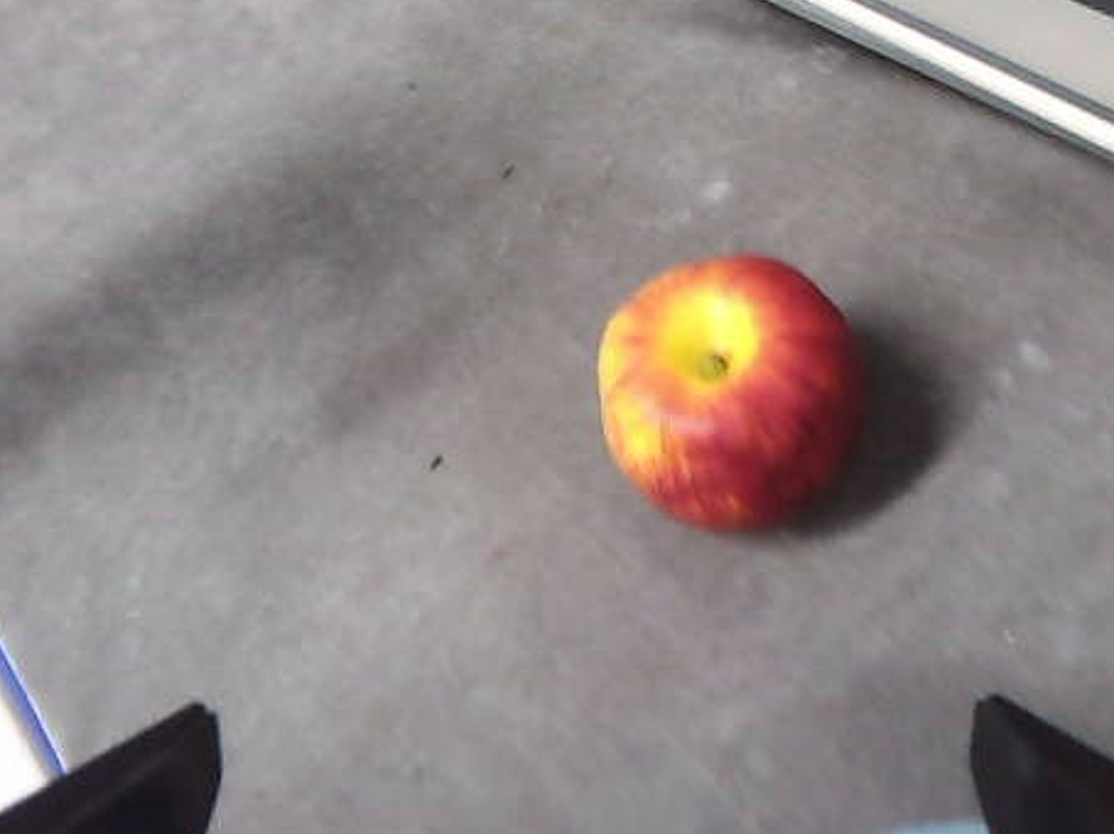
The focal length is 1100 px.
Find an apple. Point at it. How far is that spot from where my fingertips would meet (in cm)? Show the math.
Where the fingertips would meet: pixel (605, 735), depth ≈ 12.3 cm
Apple: pixel (727, 361), depth ≈ 28.6 cm
Forward = object depth - fingertip depth = 28.6 - 12.3 = 16.3 cm
Right of the fingertips ≈ 3.3 cm
Down from the fingertips ≈ -5.8 cm
Distance = √(forward² + right² + down²) = √(16.3² + 3.3² + (-5.8)²) = 17.6 cm
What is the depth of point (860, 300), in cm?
35.1
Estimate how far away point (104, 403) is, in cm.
42.8
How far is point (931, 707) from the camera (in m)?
0.29
